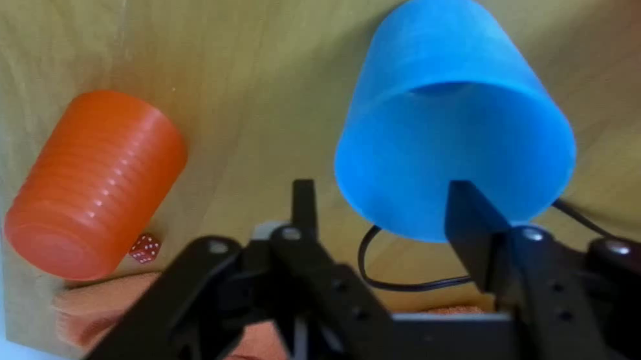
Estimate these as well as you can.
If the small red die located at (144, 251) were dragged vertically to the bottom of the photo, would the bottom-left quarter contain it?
yes
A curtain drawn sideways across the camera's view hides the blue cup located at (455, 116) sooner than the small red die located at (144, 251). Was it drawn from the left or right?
right
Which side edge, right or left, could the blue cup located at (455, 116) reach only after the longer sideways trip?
left
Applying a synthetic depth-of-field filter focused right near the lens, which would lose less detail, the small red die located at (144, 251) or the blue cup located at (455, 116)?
the blue cup
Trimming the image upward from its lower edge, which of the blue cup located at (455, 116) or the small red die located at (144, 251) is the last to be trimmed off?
the blue cup
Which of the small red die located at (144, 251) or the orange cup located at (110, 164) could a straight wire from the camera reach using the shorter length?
the orange cup
